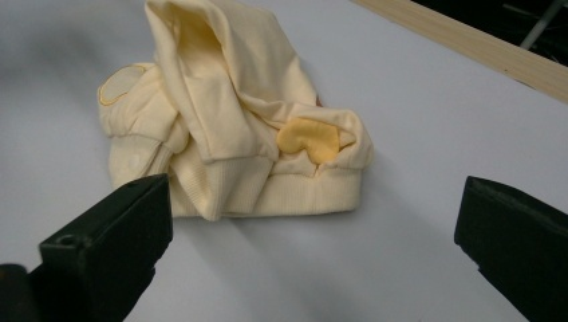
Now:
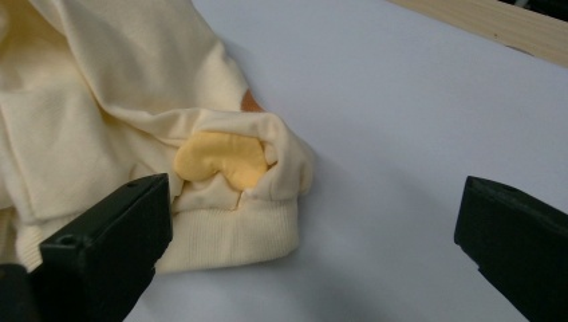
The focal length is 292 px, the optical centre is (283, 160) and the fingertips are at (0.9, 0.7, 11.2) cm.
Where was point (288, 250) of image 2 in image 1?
[354, 206]
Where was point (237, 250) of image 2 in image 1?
[318, 203]
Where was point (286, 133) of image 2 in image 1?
[360, 124]
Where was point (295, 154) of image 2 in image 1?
[366, 139]
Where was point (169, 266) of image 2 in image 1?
[267, 211]
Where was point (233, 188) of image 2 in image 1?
[313, 161]
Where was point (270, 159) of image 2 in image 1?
[344, 142]
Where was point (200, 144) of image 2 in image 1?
[297, 126]
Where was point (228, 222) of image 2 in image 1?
[309, 184]
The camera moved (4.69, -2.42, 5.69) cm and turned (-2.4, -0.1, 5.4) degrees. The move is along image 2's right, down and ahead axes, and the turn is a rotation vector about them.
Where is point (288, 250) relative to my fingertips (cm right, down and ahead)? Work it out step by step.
In image 1: (354, 206)
Lens distortion: small
With the camera's turn undone = (354, 206) rotated by (2.4, 0.1, -5.4) degrees = (358, 187)
Disparity in x = 358 - 288 = 70 px
Pixels from centre = 358 - 283 = 75 px
Depth = (focal length * move right - pixels from centre * move ahead) / disparity = (292 * 4.69 - 75 * 5.69) / 70 = (1369.48 - 426.75) / 70 = 942.73 / 70 = 13.5 cm
Right of the camera = (x - centre x) * depth / focal length = (288 - 283) * 13.5 / 292 = 0.2 cm
Down from the camera = (y - centre y) * depth / focal length = (250 - 160) * 13.5 / 292 = 4.2 cm
From the fingertips = (right, down, depth) - fingertips = (0.2, 4.2, 13.5) - (0.9, 0.7, 11.2) = (-0.7, 3.5, 2.3) cm
Would closing now pinch that exact spot? no
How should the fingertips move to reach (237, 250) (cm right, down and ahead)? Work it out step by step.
In image 1: (318, 203)
Lens distortion: small
With the camera's turn undone = (318, 203) rotated by (2.4, 0.1, -5.4) degrees = (322, 187)
Disparity in x = 322 - 237 = 85 px
Pixels from centre = 322 - 283 = 39 px
Depth = (focal length * move right - pixels from centre * move ahead) / disparity = (292 * 4.69 - 39 * 5.69) / 85 = (1369.48 - 221.91) / 85 = 1147.57 / 85 = 13.5 cm
Right of the camera = (x - centre x) * depth / focal length = (237 - 283) * 13.5 / 292 = -2.1 cm
Down from the camera = (y - centre y) * depth / focal length = (250 - 160) * 13.5 / 292 = 4.2 cm
From the fingertips = (right, down, depth) - fingertips = (-2.1, 4.2, 13.5) - (0.9, 0.7, 11.2) = (-3.0, 3.5, 2.3) cm
Would closing now pinch that exact spot? no
